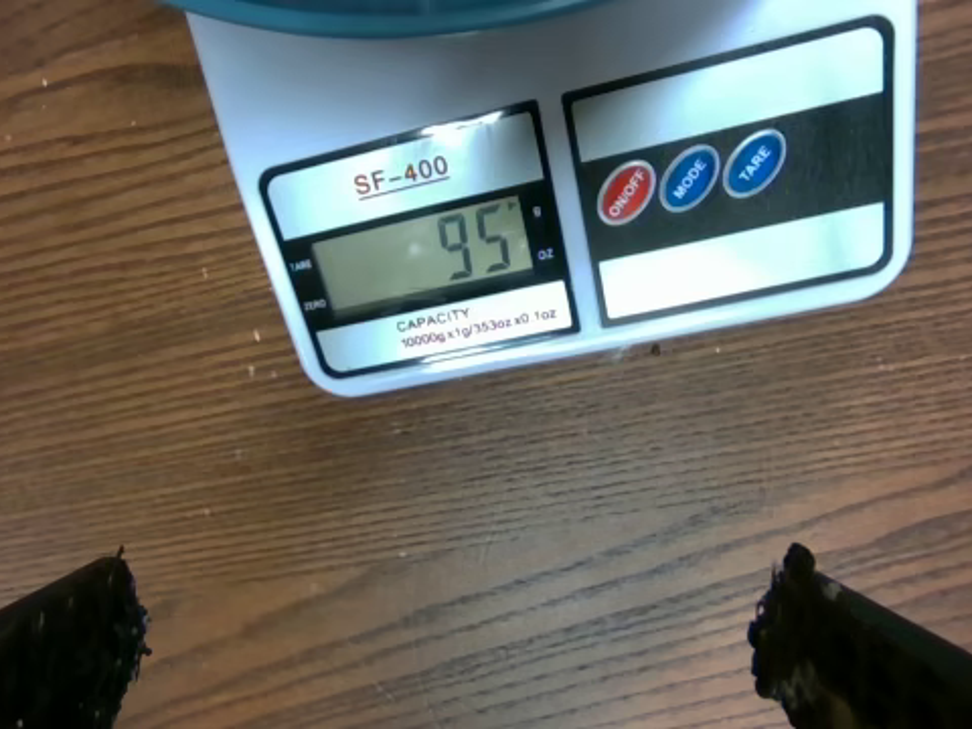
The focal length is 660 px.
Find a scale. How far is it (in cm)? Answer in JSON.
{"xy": [598, 179], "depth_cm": 15.1}
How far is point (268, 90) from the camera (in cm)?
14.9
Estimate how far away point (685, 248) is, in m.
0.156
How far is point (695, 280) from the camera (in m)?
0.159
